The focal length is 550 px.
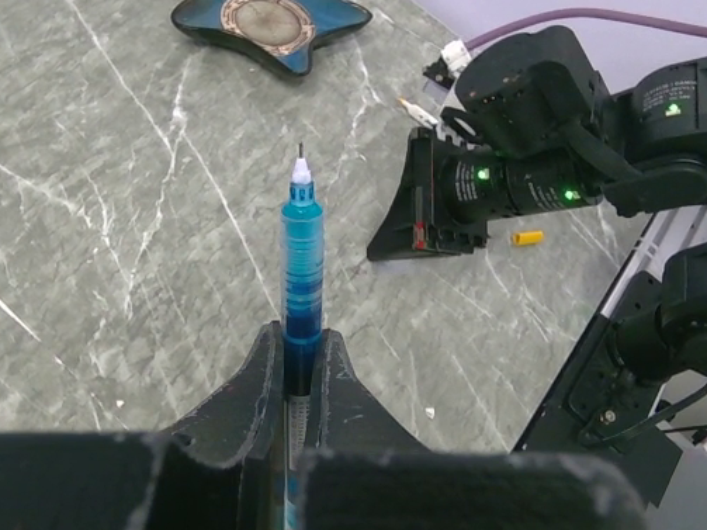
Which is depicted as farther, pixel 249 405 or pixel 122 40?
pixel 122 40

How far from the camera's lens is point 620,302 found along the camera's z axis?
56.6 centimetres

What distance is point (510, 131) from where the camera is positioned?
1.125 ft

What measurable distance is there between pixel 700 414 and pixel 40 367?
1.910ft

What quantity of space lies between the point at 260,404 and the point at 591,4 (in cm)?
70.7

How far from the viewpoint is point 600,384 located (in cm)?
51.0

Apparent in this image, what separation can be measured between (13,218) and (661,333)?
0.55 m

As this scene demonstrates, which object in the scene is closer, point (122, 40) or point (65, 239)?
point (65, 239)

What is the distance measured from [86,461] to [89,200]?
0.48 m

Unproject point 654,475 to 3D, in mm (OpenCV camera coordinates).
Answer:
(264, 185, 485)

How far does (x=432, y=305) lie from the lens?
0.51 m

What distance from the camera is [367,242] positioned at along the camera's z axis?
1.711 feet

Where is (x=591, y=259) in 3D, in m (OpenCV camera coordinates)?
(0.252, -0.006, 0.594)

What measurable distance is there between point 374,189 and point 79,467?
532 mm

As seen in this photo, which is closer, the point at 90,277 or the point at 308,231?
the point at 308,231

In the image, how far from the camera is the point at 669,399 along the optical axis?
1.736ft

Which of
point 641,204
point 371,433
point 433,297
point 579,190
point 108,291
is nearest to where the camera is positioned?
point 371,433

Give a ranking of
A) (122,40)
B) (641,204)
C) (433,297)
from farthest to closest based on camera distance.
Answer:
1. (122,40)
2. (433,297)
3. (641,204)

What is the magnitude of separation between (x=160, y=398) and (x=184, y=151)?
0.23 meters

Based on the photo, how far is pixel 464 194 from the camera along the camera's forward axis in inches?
16.39

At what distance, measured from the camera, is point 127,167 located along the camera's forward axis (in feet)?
1.59

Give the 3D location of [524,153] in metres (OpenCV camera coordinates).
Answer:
(0.108, -0.070, 0.353)

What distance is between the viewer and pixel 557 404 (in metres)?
0.49
